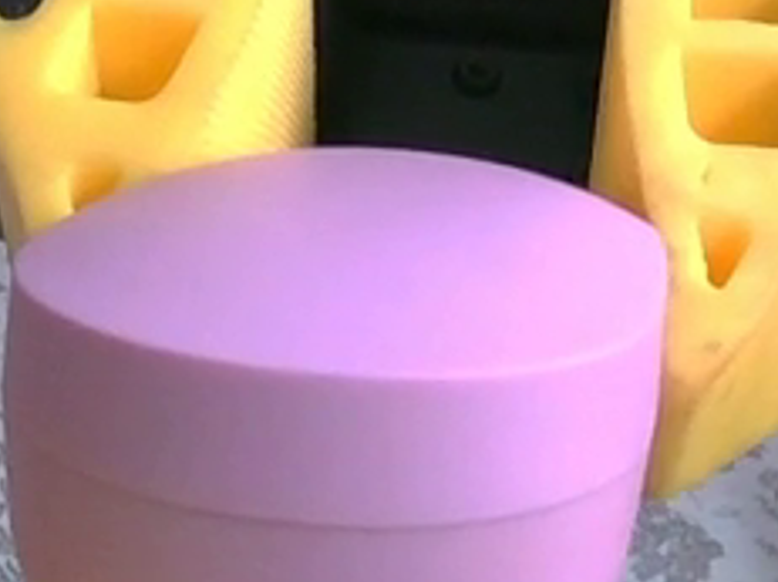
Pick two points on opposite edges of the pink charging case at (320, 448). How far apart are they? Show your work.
Actual size ~ 3.6 cm
Edge pixels: (7, 428), (646, 470)
Size in pixels = sqrt((646 - 7)**2 + (470 - 428)**2) = 640 px
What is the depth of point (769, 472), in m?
0.664
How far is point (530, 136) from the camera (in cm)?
17.1
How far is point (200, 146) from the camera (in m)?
0.108
